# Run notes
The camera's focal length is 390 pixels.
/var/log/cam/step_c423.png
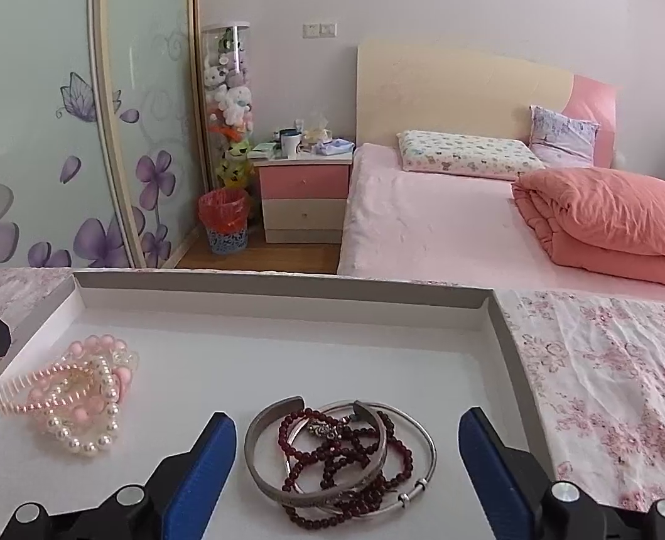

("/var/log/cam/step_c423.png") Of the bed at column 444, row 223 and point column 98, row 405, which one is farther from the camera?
the bed at column 444, row 223
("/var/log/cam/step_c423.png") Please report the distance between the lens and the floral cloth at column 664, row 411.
17.3 centimeters
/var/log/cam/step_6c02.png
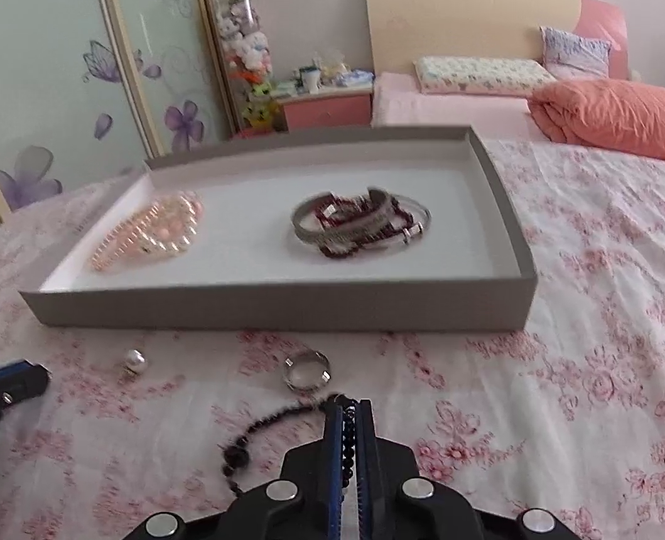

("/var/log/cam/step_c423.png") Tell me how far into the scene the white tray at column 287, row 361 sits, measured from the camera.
23.2 centimeters
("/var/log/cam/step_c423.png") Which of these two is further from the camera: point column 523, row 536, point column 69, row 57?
point column 69, row 57
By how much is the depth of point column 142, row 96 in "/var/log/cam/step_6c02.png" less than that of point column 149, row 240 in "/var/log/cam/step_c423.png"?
28.2 centimeters
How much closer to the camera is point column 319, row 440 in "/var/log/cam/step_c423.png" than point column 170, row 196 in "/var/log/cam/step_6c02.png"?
18.2 centimeters
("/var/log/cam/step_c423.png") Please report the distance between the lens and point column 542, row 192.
114.2 centimeters
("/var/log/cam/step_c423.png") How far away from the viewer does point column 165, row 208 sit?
178.0 centimeters
